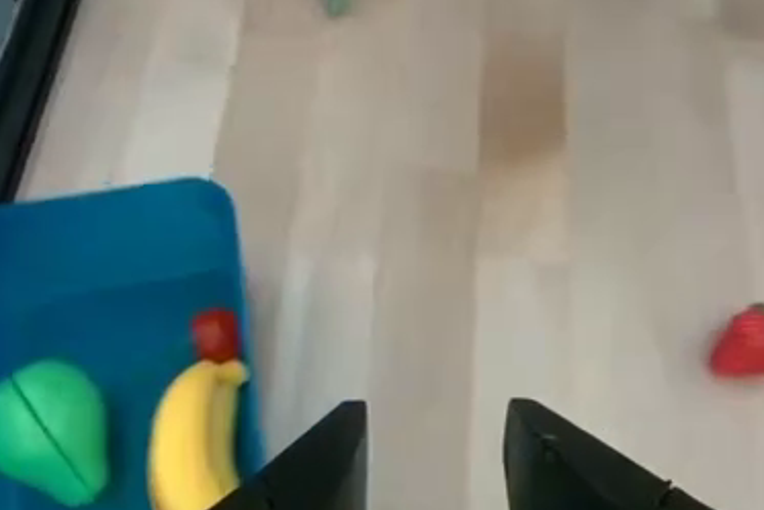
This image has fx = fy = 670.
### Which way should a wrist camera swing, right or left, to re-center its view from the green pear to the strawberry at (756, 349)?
Right

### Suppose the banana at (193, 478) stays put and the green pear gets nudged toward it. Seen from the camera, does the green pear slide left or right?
Right

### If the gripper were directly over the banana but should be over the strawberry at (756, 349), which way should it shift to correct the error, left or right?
Right

